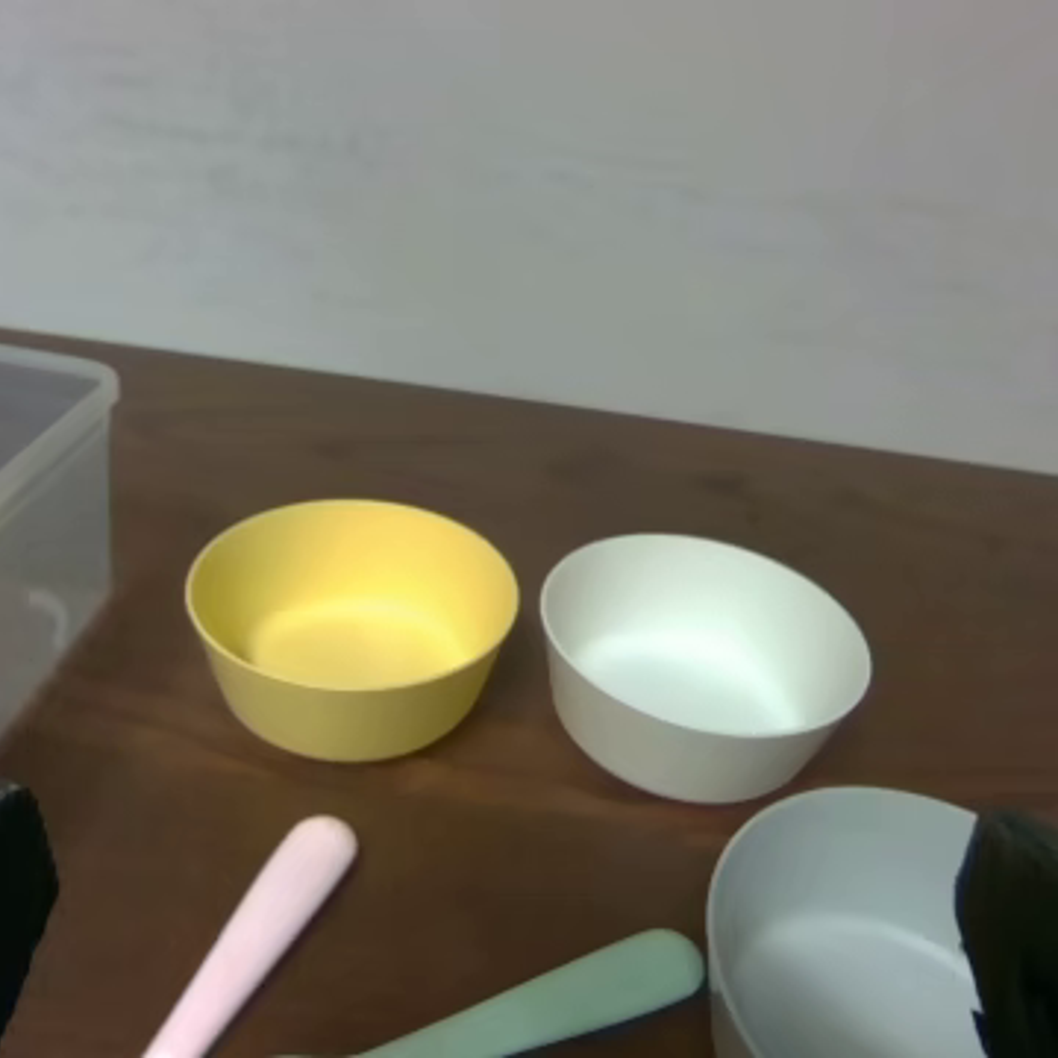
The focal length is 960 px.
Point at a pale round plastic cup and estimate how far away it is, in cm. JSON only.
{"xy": [712, 659], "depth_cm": 38.2}
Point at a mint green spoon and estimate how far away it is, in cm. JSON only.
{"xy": [633, 974], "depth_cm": 26.6}
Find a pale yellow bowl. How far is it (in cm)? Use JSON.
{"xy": [354, 598], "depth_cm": 38.6}
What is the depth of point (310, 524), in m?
0.374
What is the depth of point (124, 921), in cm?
27.0
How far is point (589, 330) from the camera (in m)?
0.549
